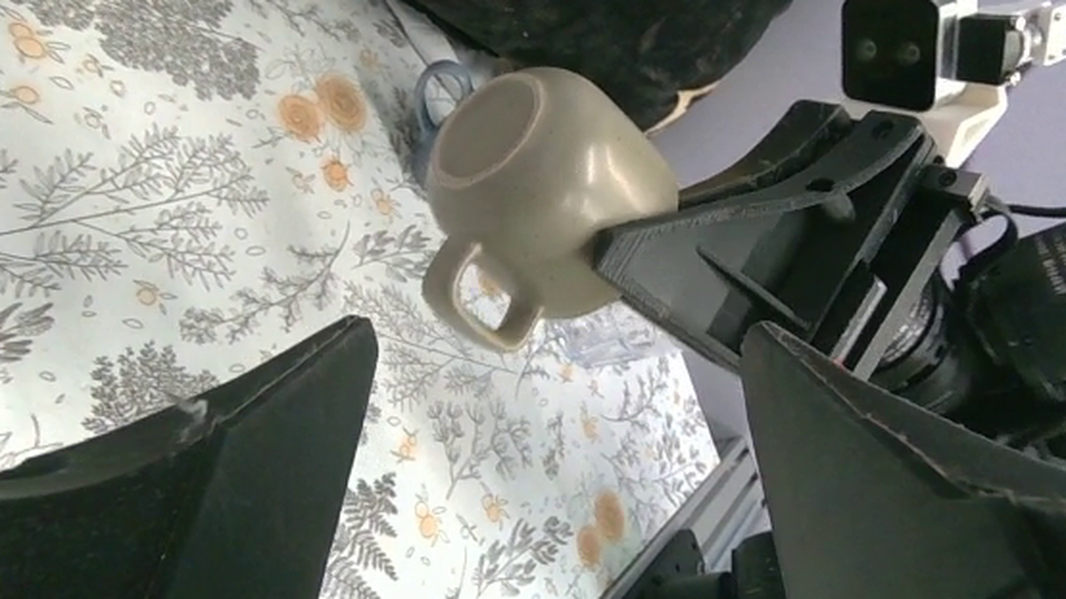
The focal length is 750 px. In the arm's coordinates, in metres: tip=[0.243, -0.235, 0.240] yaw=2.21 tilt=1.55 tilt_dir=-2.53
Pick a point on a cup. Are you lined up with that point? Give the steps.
Cup: at (538, 166)
Going straight down, the gripper lands at: (5, 538)
Offset right in the picture ≈ 0.009 m
Offset up in the picture ≈ 0.061 m
Picture right, in the arm's axes = (cos(yaw), sin(yaw)) = (cos(2.21), sin(2.21)) = (-0.597, 0.803)
Picture up, in the arm's axes = (-sin(yaw), cos(yaw)) = (-0.803, -0.597)
Move = offset right · picture right + offset up · picture up = 0.009 · (-0.597, 0.803) + 0.061 · (-0.803, -0.597) = (-0.054, -0.029) m
New position = tip + move = (0.243, -0.235) + (-0.054, -0.029) = (0.189, -0.264) m
Distance to move = √((-0.054)² + (-0.029)²) = 0.061 m
Lined up (within 0.02 m)? 0.061 ≥ 0.02, so no
